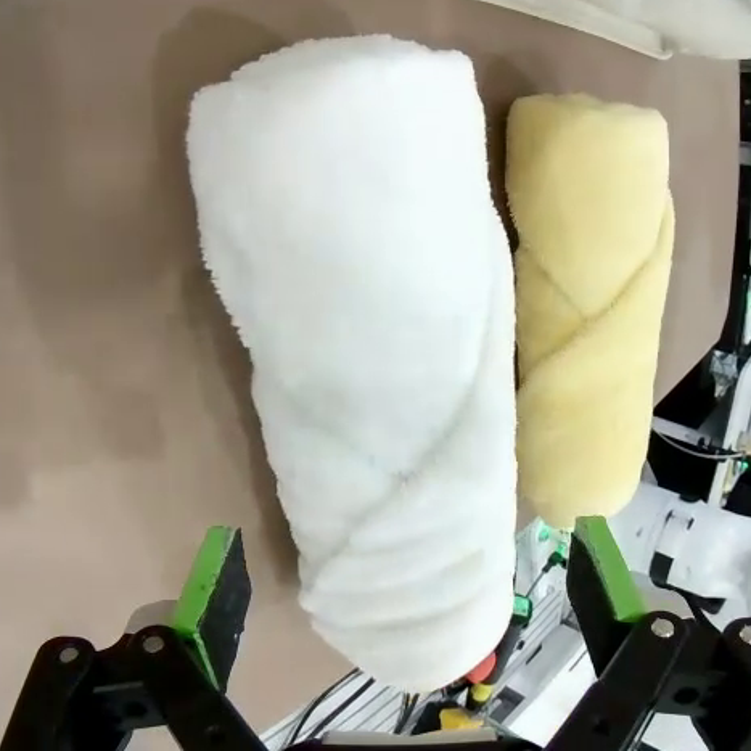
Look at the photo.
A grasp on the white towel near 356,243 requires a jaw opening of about 76 mm.
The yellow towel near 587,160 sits 220 mm from the camera.
